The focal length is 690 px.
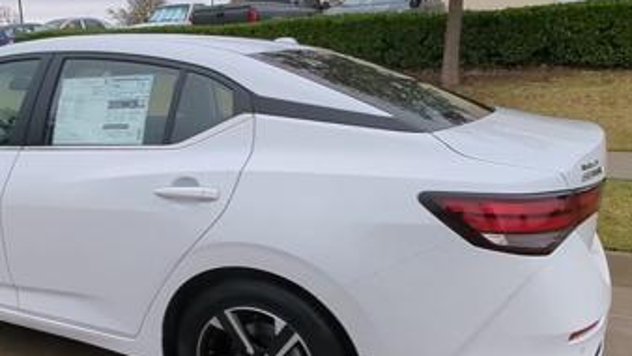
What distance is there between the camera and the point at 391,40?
11598mm

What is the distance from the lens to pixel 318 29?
11.9 meters

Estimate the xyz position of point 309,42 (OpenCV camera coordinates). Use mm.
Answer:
(-150, -2324, 12159)

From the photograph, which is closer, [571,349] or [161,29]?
[571,349]

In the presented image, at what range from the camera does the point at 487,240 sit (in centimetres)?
225

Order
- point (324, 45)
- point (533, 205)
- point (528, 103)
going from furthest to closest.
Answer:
point (324, 45), point (528, 103), point (533, 205)

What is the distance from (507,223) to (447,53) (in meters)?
8.54

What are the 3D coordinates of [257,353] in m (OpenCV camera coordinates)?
(-0.23, 0.67, 2.60)

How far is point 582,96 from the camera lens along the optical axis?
32.9 feet

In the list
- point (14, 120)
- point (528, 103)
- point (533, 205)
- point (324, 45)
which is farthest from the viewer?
point (324, 45)

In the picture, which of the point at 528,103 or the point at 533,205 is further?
the point at 528,103

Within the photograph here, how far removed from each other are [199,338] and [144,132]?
0.87 m

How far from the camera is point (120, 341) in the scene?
287cm

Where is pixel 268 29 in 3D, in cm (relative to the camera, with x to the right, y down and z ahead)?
(-89, -265, 1254)

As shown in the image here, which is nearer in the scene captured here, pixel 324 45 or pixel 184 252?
pixel 184 252

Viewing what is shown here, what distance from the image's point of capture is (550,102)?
32.8 ft

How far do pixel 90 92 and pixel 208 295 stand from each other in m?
1.08

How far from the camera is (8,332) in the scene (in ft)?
12.0

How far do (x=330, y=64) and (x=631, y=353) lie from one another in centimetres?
209

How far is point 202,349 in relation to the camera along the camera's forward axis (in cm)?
271

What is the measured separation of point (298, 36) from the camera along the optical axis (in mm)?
11940

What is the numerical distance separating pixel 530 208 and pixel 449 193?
0.81 ft

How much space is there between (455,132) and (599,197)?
1.84ft
